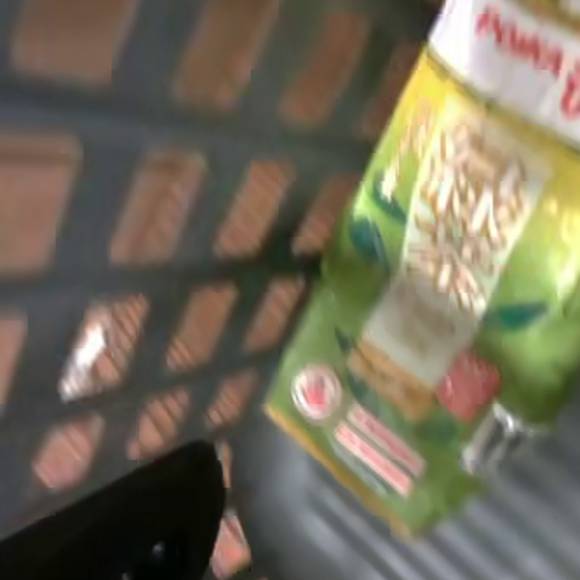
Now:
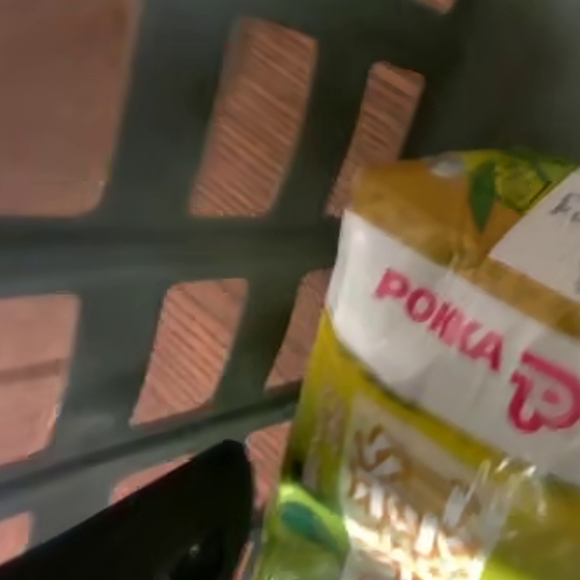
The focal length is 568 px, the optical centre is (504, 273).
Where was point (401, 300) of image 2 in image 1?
[493, 31]
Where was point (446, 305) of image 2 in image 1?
[526, 33]
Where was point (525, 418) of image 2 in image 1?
[571, 106]
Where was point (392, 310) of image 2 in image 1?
[487, 38]
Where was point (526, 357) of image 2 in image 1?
[577, 66]
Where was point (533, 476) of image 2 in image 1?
[570, 148]
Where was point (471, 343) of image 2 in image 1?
[540, 57]
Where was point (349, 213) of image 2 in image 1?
out of view
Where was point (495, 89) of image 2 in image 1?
out of view
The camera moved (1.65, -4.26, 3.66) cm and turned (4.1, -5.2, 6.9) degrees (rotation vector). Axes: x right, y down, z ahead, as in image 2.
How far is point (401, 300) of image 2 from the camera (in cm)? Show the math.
Same point in image 1: (493, 31)
Lens distortion: small
Corrected for the turn = (493, 31) rotated by (-4.1, 5.2, -6.9) degrees = (518, 77)
Parallax in y = 77 − 300 = -223 px
Pixels from centre = 77 − 273 = -196 px
Depth = (focal length × move down − pixels from centre × move ahead) / parallax = (568 × (-4.26) − (-196) × 3.66) / (-223) = (-2419.68 − (-717.36)) / (-223) = -1702.32 / (-223) = 7.6 cm
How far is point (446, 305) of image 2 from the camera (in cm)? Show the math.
Same point in image 1: (526, 33)
Lens distortion: small
Corrected for the turn = (526, 33) rotated by (-4.1, 5.2, -6.9) degrees = (550, 74)
Parallax in y = 74 − 305 = -231 px
Pixels from centre = 74 − 273 = -199 px
Depth = (focal length × move down − pixels from centre × move ahead) / parallax = (568 × (-4.26) − (-199) × 3.66) / (-231) = (-2419.68 − (-728.34)) / (-231) = -1691.34 / (-231) = 7.3 cm
